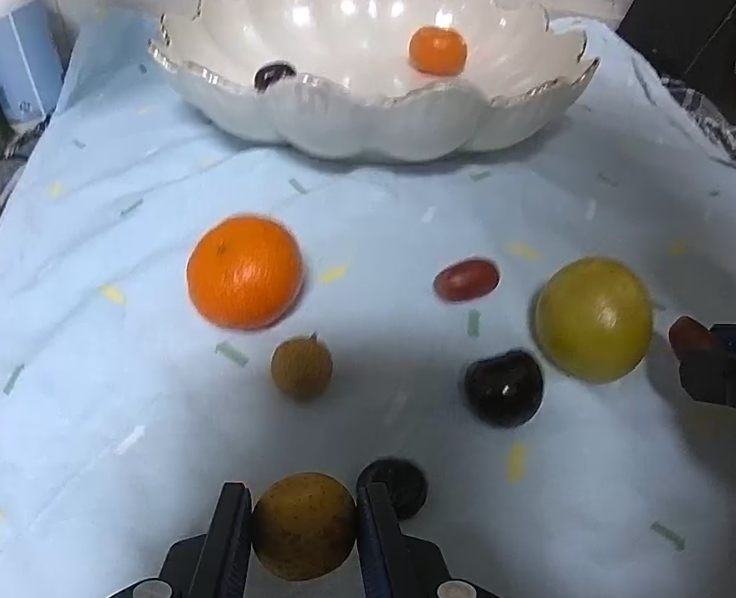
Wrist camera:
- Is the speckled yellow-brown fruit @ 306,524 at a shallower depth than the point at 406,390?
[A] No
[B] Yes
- [B]
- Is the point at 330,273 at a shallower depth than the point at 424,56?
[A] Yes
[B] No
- [A]
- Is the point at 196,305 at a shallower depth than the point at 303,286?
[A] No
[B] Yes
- [B]
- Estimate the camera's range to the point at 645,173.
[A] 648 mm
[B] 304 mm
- [B]
